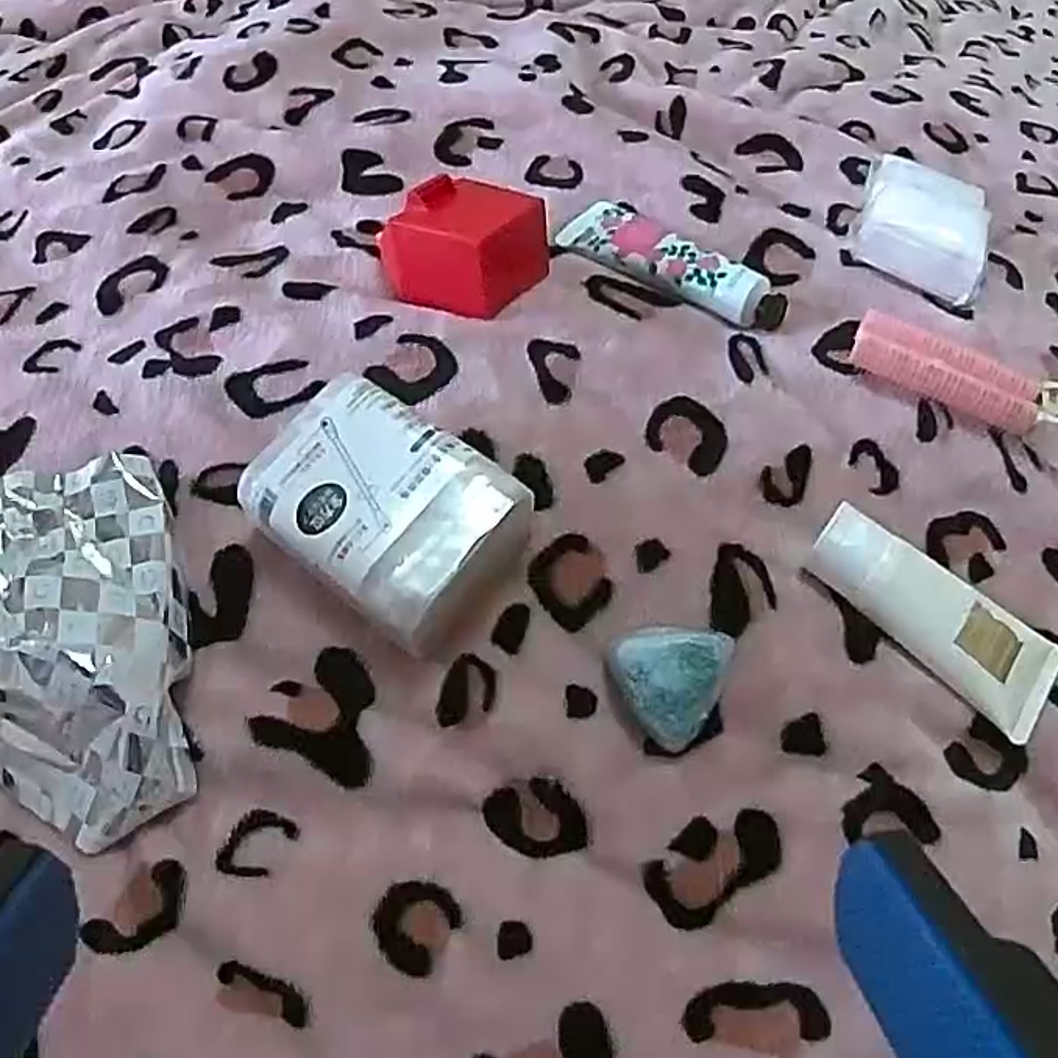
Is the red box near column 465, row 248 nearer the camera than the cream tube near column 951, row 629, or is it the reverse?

the cream tube

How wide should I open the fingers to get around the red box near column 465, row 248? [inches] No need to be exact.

3 inches

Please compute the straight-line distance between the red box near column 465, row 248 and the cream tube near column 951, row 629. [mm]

232 millimeters

